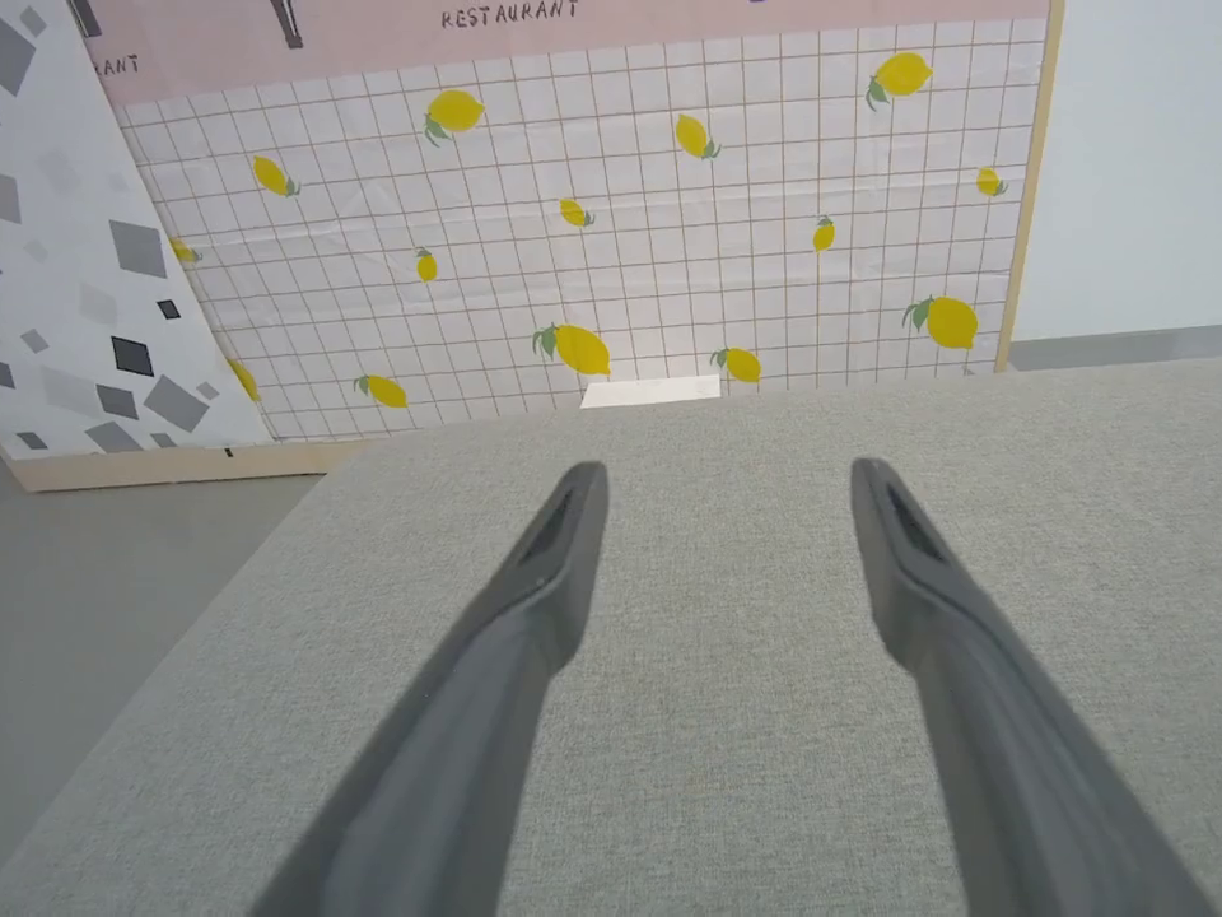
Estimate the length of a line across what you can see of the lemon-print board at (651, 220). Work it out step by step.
True size ≈ 126.9 cm
Edge pixels: (162, 220), (1022, 220)
Size in the image = 1022 − 162 = 860 px
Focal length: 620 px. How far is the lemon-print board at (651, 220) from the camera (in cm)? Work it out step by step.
Distance = focal length × true size ÷ size in the image = 620 × 126.9 ÷ 860 = 91.5 cm
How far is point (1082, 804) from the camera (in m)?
0.06
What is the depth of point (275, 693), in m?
0.30
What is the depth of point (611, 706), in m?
0.27
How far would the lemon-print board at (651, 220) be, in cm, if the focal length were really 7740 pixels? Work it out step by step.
Distance = focal length × true size ÷ size in the image = 7740 × 126.9 ÷ 860 = 1142.1 cm
